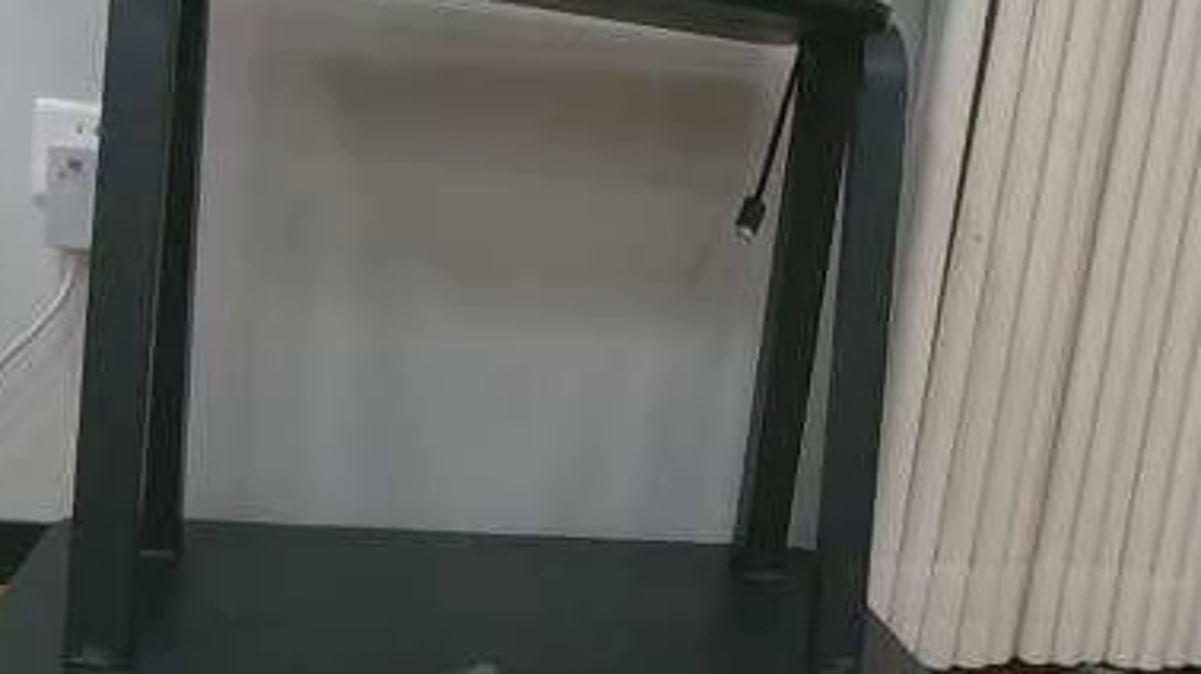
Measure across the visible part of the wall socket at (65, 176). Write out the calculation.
Physical size ~ 12.5 cm
Opposite edges: (65, 100), (65, 249)
Size in the image = 249 - 100 = 149 px
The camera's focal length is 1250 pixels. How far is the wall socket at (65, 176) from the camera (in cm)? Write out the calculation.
Depth = focal length * physical size / size in the image = 1250 * 12.5 / 149 = 104.9 cm
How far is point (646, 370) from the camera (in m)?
1.181
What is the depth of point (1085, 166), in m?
1.081
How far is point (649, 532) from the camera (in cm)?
121.9
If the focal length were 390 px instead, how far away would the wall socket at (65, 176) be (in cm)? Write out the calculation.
Depth = focal length * physical size / size in the image = 390 * 12.5 / 149 = 32.7 cm
